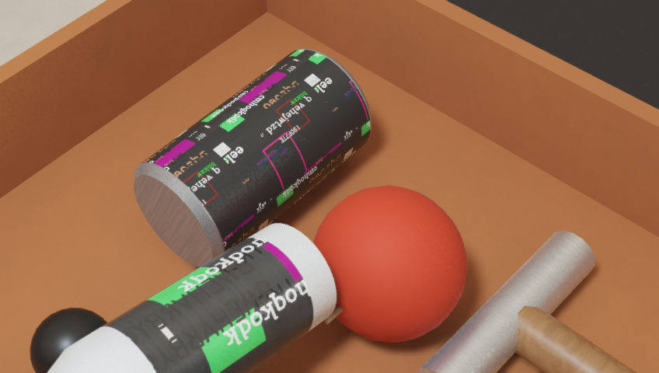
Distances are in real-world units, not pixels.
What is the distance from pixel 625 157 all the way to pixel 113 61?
0.954 feet

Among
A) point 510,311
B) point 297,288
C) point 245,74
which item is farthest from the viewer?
point 245,74

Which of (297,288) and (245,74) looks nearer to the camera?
(297,288)

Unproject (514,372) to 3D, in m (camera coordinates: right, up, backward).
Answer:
(0.090, -0.090, -0.496)

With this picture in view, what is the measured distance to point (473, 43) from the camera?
1.839 feet

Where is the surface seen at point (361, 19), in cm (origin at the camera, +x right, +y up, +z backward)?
(1.9, 10.1, -61.6)

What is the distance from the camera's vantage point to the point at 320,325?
51.6 cm

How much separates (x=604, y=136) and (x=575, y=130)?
17mm

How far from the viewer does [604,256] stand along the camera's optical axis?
0.54 m

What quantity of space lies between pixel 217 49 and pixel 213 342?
286mm

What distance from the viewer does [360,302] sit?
0.46 m

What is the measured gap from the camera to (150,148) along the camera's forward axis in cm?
60.0

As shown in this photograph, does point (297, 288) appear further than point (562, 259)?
No

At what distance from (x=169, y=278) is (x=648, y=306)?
0.811ft

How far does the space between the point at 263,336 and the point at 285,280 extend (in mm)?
27

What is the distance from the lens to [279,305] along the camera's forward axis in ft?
1.43

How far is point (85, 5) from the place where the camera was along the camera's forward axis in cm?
167.3

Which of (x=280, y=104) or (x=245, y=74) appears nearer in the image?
(x=280, y=104)

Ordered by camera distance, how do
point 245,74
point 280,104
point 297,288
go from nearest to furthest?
point 297,288
point 280,104
point 245,74

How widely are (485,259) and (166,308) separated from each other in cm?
19.5

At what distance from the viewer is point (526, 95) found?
556 mm

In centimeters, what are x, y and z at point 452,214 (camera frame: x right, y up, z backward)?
(6.8, -1.6, -56.3)

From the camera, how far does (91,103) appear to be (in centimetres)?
59.4
